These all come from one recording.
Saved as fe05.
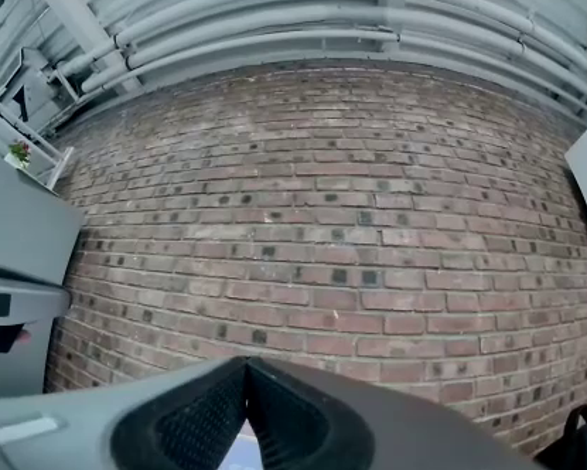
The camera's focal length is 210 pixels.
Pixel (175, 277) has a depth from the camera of 58.3 cm.
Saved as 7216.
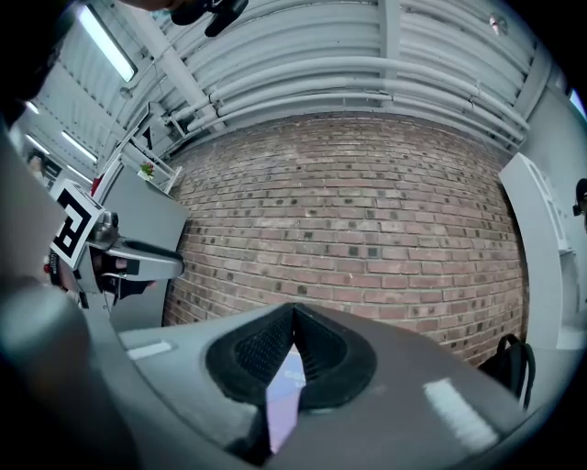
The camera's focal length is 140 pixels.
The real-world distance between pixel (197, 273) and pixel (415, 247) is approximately 112.0 cm.
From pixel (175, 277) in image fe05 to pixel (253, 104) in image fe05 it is 82.8 cm.
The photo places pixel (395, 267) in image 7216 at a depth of 48.4 cm.
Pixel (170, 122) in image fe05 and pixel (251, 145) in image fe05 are 52.8 cm apart.
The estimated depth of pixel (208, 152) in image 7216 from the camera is 118.0 cm.
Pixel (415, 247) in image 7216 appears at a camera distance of 48.4 cm.
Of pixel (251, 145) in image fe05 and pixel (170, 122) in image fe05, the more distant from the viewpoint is pixel (170, 122) in image fe05.
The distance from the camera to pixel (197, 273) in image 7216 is 69.9 cm.
